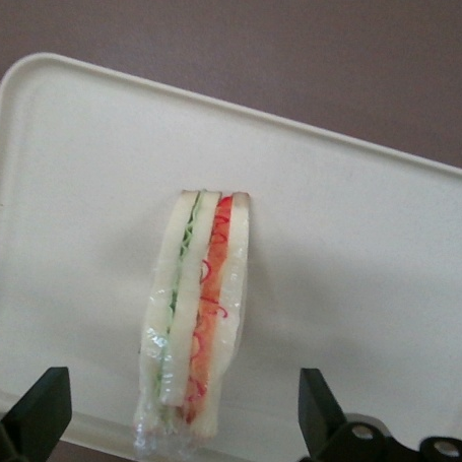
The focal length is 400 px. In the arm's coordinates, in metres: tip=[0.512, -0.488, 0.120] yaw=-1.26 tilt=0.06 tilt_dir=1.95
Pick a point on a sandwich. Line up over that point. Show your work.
Sandwich: at (193, 318)
Where the gripper would land: (198, 331)
Error right in the picture ≈ -0.003 m
Error up in the picture ≈ 0.006 m
Picture right, in the arm's axes = (cos(yaw), sin(yaw)) = (cos(-1.26), sin(-1.26)) = (0.306, -0.952)
Picture up, in the arm's axes = (-sin(yaw), cos(yaw)) = (0.952, 0.306)
Move = error right * picture right + error up * picture up = -0.003 * (0.306, -0.952) + 0.006 * (0.952, 0.306) = (0.005, 0.005) m
New position = tip + move = (0.512, -0.488) + (0.005, 0.005) = (0.517, -0.483) m
Distance to move = sqrt(0.005^2 + 0.005^2) = 0.007 m
Lined up to begin with (within 0.02 m)? 0.007 < 0.02, so yes
